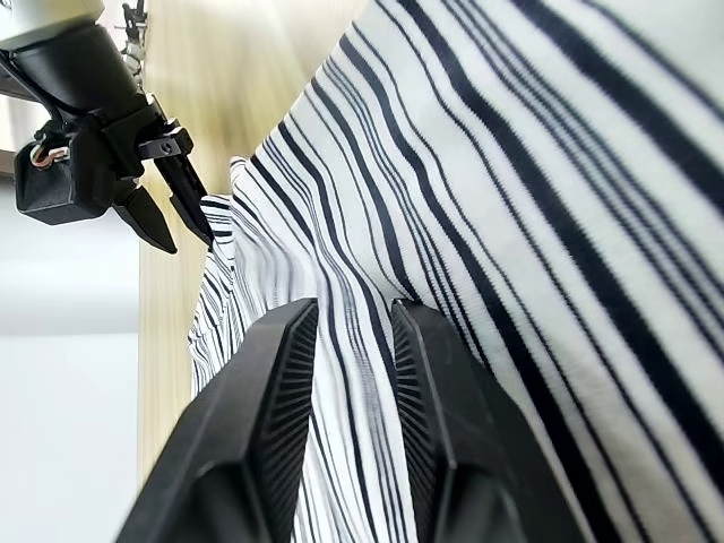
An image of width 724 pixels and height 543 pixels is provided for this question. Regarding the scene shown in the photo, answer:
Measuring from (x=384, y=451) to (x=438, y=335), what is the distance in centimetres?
6.5

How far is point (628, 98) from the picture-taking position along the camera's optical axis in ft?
0.23

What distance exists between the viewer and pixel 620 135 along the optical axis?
69 millimetres

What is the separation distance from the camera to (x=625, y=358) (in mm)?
69

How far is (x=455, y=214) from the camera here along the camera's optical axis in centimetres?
8.9

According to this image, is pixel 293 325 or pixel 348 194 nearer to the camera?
pixel 293 325

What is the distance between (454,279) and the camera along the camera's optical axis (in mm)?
90

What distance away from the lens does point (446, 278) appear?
0.09m

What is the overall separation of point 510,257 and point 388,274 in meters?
0.04

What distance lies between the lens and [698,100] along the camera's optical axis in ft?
0.20

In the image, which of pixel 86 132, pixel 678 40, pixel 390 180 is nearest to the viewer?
pixel 678 40

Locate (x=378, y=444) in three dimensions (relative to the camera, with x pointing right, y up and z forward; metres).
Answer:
(0.004, -0.053, 0.118)

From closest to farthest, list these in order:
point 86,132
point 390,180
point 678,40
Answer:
point 678,40 → point 390,180 → point 86,132

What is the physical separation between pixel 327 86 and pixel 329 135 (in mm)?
17

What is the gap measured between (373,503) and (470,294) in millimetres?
84

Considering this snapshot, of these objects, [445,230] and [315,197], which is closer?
[445,230]

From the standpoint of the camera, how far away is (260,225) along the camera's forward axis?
19.5cm

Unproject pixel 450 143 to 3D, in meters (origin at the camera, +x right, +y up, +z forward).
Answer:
(0.022, 0.039, 0.090)

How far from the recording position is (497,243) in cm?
8.1

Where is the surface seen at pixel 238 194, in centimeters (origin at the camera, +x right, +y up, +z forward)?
(-8.2, 6.2, 22.0)

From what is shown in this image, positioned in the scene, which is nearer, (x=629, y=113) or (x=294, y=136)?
(x=629, y=113)

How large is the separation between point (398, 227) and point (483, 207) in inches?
1.16
